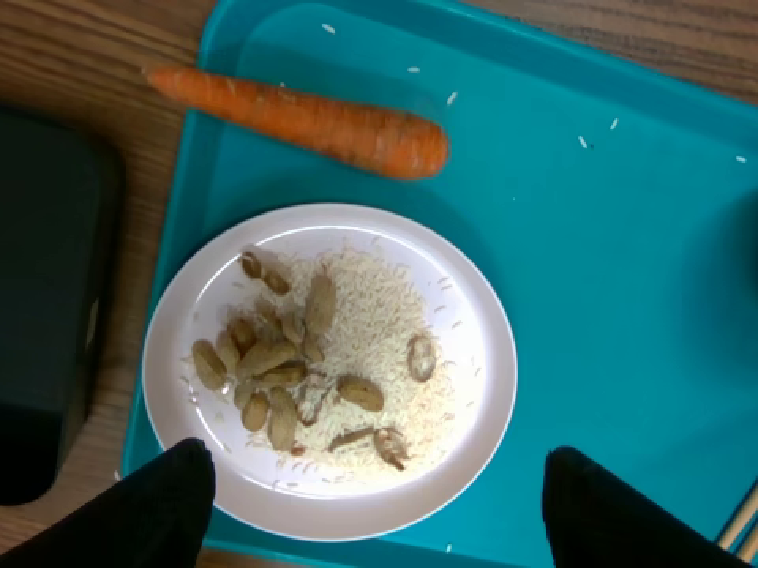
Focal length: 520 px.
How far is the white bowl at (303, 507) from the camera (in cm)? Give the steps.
Actual span ≈ 18.6 cm
Opposite edges: (212, 241), (450, 500)
Span in pixels = √((450 − 212)² + (500 − 241)²) = 352 px
Distance from the camera = focal length × actual span ÷ span in pixels = 520 × 18.6 ÷ 352 = 27.5 cm
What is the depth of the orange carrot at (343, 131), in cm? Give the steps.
Actual span ≈ 12.4 cm
Opposite edges: (159, 91), (448, 155)
Span in pixels = √((448 − 159)² + (155 − 91)²) = 296 px
Distance from the camera = focal length × actual span ÷ span in pixels = 520 × 12.4 ÷ 296 = 21.8 cm
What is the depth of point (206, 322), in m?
0.257
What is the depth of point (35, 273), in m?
0.250
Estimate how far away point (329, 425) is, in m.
0.268
